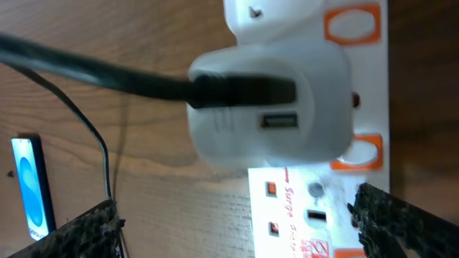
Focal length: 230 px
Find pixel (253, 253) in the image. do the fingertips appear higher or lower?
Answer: higher
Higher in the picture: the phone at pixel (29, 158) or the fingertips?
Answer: the phone at pixel (29, 158)
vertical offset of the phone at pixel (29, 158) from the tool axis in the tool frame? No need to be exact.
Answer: down: 0.10 meters
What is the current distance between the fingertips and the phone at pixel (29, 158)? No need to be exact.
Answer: 0.34 meters
